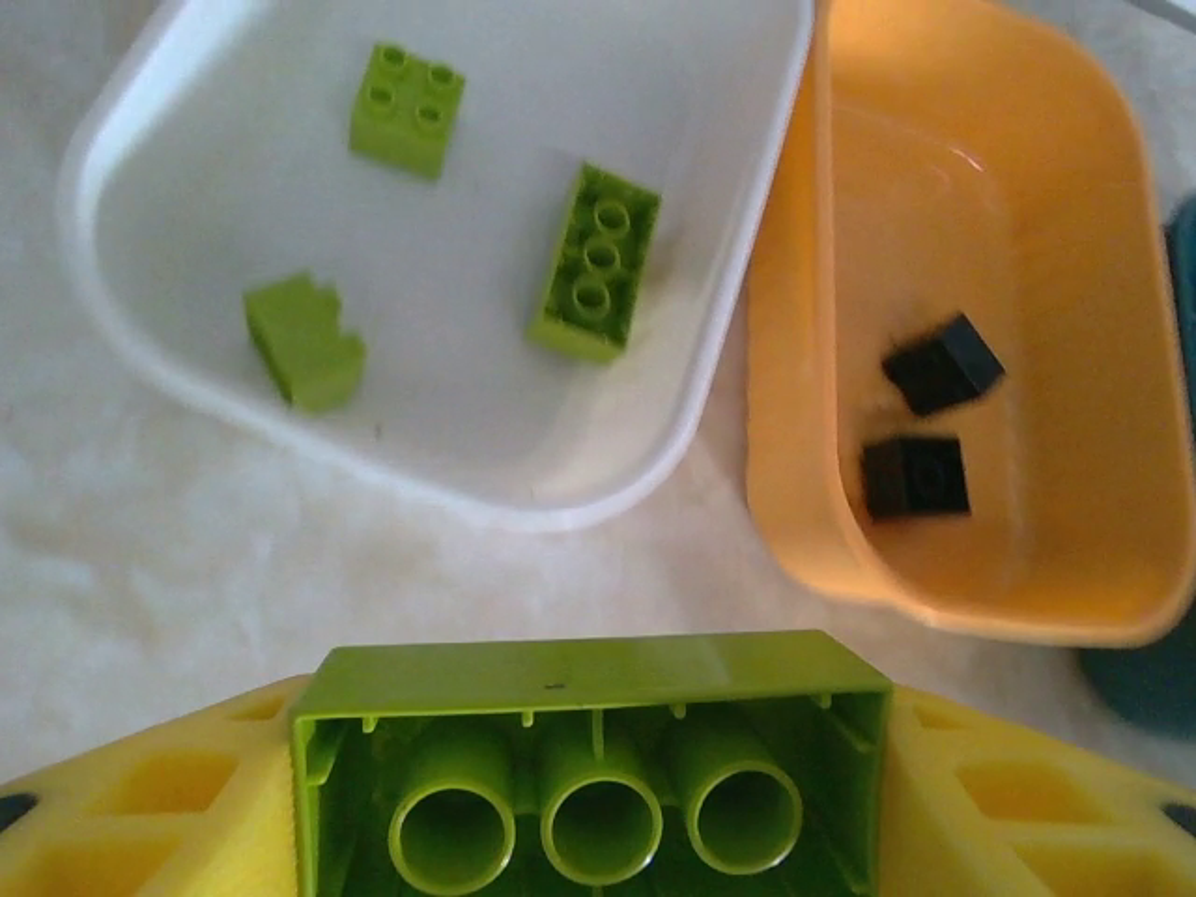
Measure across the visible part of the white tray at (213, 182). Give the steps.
Physical span: about 17.1 cm
Opposite edges: (70, 264), (744, 264)
Span in pixels = 744 - 70 = 674 px
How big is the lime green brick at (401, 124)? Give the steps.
Physical span: about 3.6 cm
Opposite edges: (389, 163), (423, 60)
Span in pixels = sqrt((423 - 389)^2 + (163 - 60)^2) = 108 px
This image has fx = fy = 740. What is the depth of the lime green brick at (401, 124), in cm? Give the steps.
Distance = focal length * physical span / span in pixels = 740 * 3.6 / 108 = 24.7 cm
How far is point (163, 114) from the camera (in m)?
0.18
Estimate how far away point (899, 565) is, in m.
0.29
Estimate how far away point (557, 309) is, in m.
0.25
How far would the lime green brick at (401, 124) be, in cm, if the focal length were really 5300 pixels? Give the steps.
Distance = focal length * physical span / span in pixels = 5300 * 3.6 / 108 = 176.7 cm
